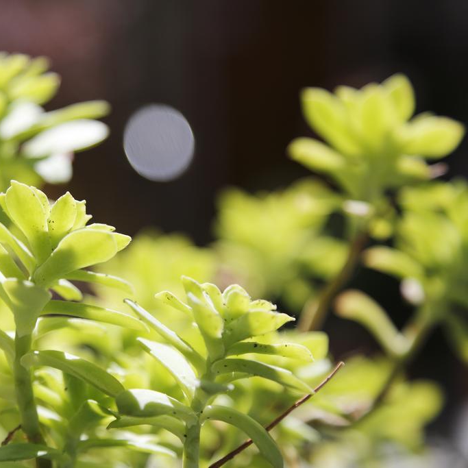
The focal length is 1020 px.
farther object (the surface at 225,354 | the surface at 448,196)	The surface at 448,196
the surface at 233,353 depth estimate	14.8 centimeters
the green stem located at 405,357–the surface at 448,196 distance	3.4 centimeters
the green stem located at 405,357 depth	21.0 centimeters
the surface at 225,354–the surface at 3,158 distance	7.0 centimeters
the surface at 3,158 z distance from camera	19.7 centimeters
